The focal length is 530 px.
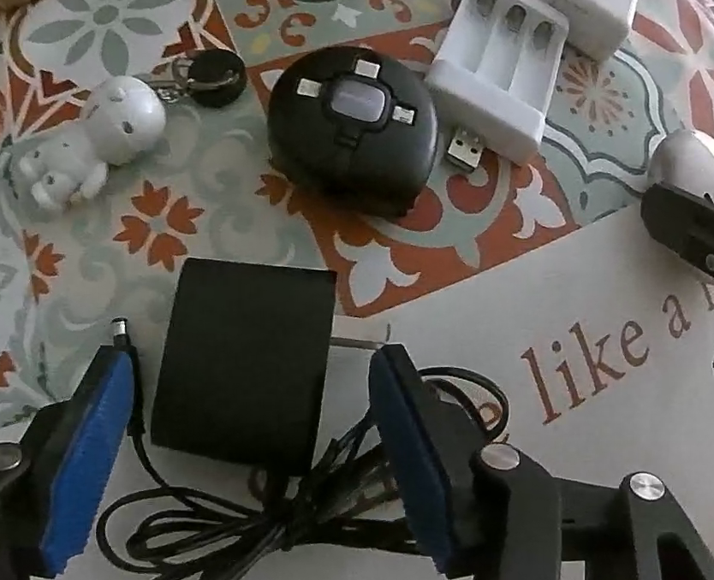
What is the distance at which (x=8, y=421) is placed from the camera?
135 mm

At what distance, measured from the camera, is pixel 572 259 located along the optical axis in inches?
7.02

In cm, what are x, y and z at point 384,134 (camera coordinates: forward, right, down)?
(14.9, 0.9, -4.5)

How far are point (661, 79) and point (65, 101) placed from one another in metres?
0.267

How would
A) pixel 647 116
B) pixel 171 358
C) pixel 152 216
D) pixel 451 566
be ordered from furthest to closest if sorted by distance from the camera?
pixel 647 116 → pixel 152 216 → pixel 171 358 → pixel 451 566

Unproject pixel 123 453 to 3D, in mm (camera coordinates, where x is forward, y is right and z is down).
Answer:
(139, -66, 50)

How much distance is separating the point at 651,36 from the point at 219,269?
24.4 cm

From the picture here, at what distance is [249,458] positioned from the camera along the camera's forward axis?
12.2cm

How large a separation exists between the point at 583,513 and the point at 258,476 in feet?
0.318

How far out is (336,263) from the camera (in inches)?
6.48

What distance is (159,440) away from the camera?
0.397 feet

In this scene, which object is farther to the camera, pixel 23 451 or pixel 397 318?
pixel 397 318

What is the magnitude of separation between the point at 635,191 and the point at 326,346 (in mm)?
147

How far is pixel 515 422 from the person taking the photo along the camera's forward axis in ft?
0.530

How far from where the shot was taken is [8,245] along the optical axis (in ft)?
0.485

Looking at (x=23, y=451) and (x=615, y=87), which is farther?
(x=615, y=87)

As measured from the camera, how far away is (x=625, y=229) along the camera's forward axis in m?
0.186

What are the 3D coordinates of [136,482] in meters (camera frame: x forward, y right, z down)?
(0.138, -0.062, 0.059)

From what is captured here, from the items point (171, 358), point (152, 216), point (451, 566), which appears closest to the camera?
point (451, 566)

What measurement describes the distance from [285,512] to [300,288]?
0.058 meters

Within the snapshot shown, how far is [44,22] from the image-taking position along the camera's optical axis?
0.169 meters

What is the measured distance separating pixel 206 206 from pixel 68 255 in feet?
0.159

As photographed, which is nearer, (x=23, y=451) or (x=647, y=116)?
(x=23, y=451)
